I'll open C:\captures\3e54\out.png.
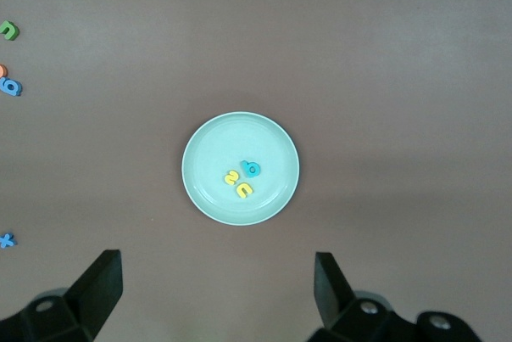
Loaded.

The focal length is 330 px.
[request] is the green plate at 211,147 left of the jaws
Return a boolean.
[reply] true
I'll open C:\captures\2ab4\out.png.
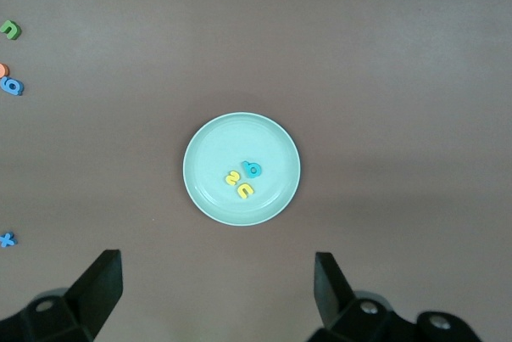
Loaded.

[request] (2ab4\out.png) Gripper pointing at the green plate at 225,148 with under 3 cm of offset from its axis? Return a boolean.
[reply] true
